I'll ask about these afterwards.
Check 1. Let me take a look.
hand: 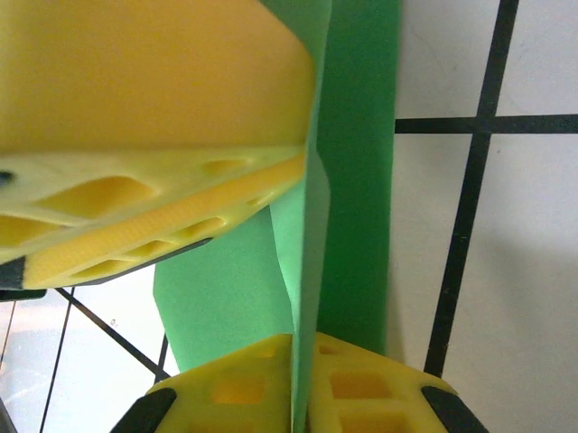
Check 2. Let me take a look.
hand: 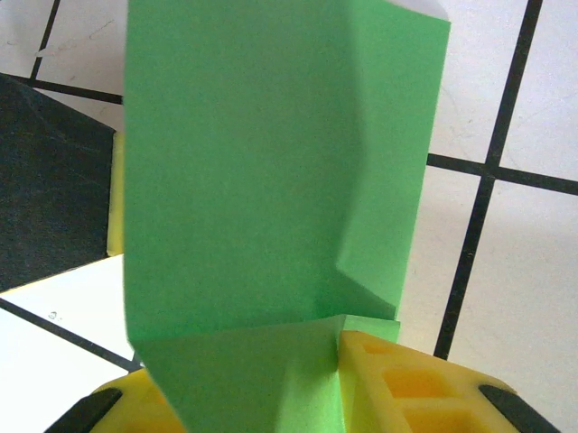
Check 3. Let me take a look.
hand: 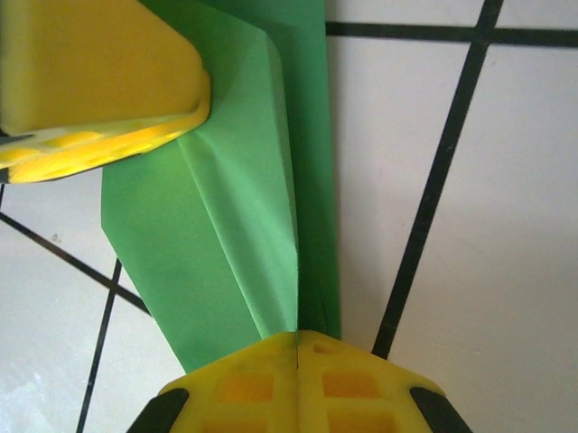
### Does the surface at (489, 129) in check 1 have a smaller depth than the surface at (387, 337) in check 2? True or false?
True.

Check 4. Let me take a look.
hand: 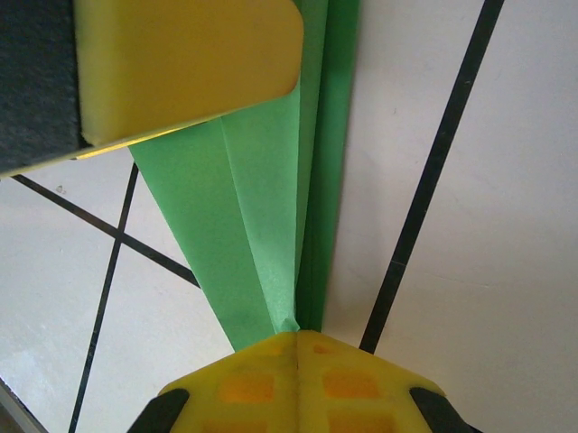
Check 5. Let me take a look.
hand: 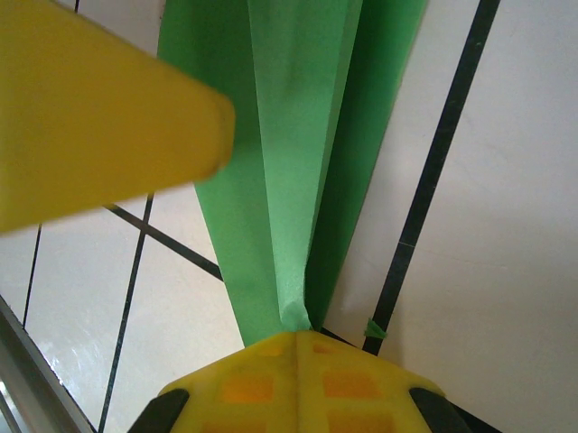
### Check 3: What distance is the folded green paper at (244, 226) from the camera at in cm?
Approximately 10.1cm.

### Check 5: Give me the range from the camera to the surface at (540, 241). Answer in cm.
Approximately 6.6cm.

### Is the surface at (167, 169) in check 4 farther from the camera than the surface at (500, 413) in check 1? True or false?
True.

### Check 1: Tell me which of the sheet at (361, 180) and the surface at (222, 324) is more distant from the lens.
The surface at (222, 324).

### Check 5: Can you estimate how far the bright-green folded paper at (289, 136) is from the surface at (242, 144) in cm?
Approximately 2.2cm.

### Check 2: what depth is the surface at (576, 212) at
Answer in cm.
Approximately 9.9cm.

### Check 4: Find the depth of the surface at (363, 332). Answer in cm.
Approximately 9.1cm.

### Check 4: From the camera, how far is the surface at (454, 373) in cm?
Approximately 8.1cm.

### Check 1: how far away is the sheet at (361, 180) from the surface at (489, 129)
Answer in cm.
Approximately 3.2cm.

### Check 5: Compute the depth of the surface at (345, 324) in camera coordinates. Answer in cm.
Approximately 8.9cm.

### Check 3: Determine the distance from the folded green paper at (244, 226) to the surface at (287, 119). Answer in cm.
Approximately 3.2cm.

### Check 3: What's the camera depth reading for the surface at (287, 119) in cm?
Approximately 9.7cm.

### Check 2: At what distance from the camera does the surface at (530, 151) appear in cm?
Approximately 10.4cm.

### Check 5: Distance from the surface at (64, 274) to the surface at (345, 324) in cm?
Approximately 16.1cm.

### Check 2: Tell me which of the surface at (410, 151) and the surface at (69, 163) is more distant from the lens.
The surface at (410, 151).

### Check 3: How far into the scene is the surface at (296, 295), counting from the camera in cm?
Approximately 9.2cm.

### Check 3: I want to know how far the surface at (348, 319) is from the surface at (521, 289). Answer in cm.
Approximately 3.9cm.

